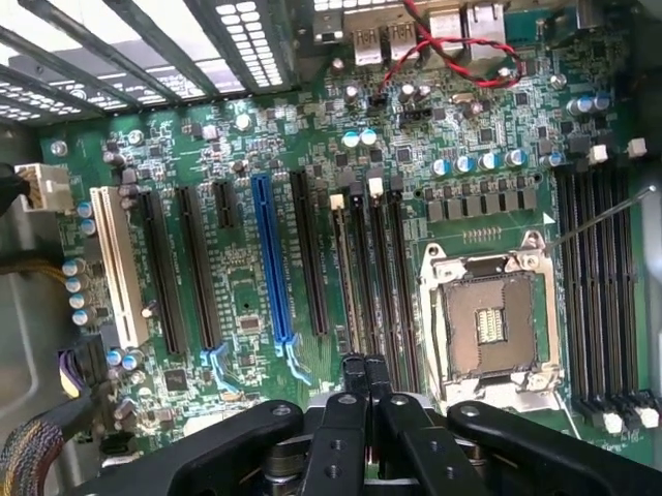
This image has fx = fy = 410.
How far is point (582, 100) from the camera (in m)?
0.209
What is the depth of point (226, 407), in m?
0.234
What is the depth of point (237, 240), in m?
0.223
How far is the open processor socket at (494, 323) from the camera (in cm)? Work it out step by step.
Actual size ≈ 7.6 cm
Endpoints: (423, 329), (556, 319)
Size in pixels = √((556 − 423)² + (329 − 319)²) = 133 px
Distance = focal length × actual size / size in pixels = 410 × 7.6 / 133 = 23.4 cm
